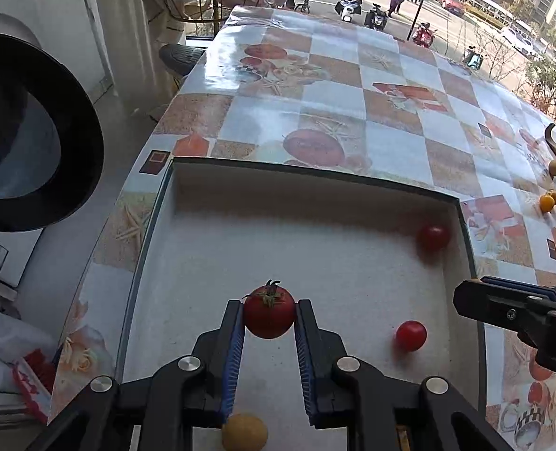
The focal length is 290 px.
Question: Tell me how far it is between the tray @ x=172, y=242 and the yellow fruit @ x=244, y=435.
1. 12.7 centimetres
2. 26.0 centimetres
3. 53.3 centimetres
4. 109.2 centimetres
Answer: 1

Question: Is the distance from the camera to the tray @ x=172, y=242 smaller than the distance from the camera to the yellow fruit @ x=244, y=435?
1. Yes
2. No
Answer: 2

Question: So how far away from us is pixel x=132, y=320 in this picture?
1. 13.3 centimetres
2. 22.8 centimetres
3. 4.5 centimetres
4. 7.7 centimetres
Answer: 1

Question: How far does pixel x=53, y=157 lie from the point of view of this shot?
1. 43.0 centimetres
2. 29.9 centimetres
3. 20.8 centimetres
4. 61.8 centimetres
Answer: 1

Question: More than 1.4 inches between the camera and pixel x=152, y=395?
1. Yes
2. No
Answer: 1

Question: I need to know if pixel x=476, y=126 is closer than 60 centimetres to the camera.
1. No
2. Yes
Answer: 2

